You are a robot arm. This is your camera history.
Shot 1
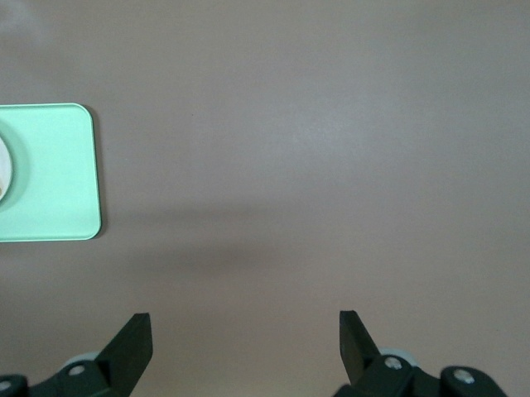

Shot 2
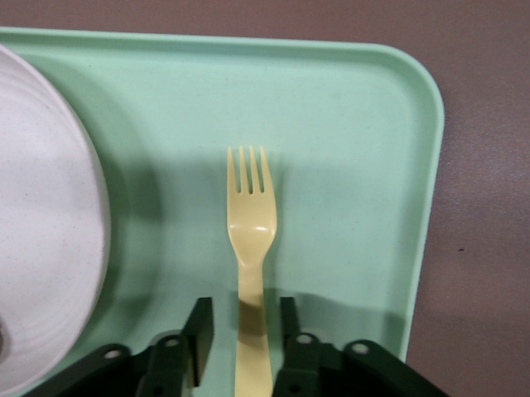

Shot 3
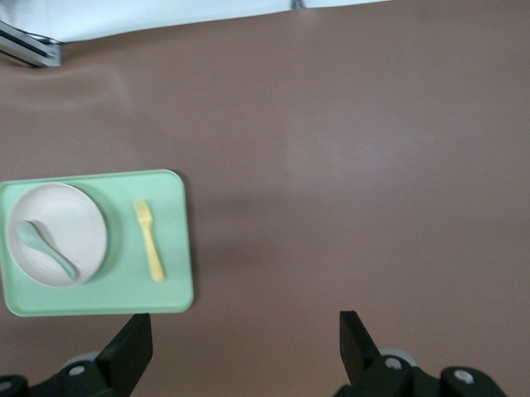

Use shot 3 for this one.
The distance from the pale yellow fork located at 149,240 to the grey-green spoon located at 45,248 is 201 millimeters.
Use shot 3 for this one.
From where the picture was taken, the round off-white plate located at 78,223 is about 604 millimeters away.
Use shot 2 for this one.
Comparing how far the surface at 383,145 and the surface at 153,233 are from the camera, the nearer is the surface at 383,145.
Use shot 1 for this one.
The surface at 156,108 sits 612 millimeters from the camera.
